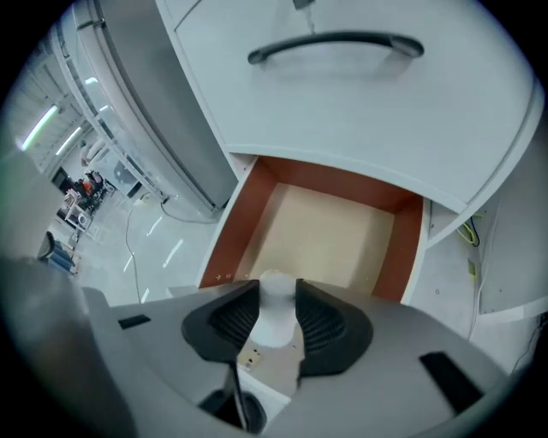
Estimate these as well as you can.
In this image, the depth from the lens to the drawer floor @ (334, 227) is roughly 0.248 m.
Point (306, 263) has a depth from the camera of 0.249 m.
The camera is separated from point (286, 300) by 0.106 m.
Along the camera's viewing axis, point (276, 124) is 0.107 m out.
